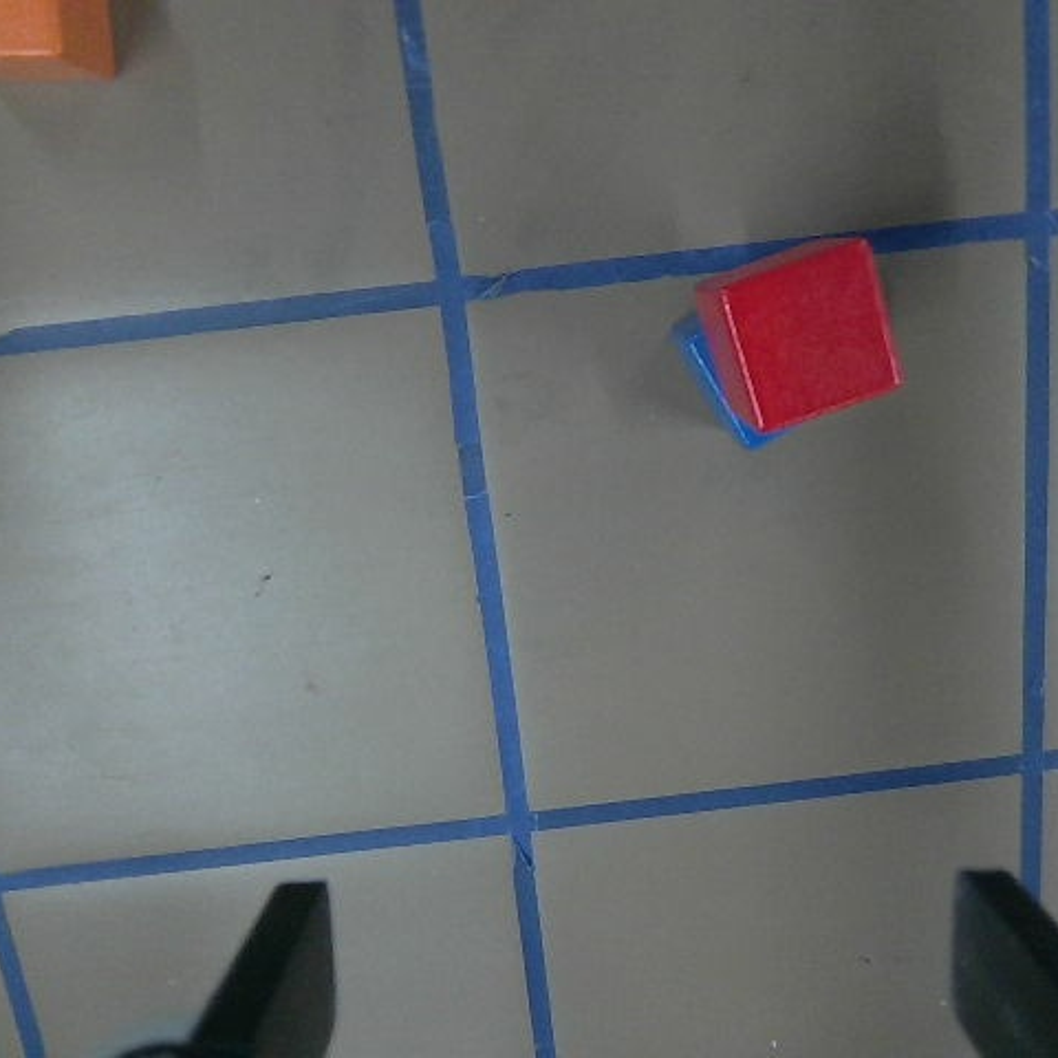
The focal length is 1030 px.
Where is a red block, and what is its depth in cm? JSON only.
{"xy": [792, 320], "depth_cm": 32.3}
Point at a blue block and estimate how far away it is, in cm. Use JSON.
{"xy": [691, 336], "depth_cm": 38.1}
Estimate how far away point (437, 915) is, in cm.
48.1
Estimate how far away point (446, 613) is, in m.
0.444
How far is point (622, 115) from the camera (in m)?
0.396
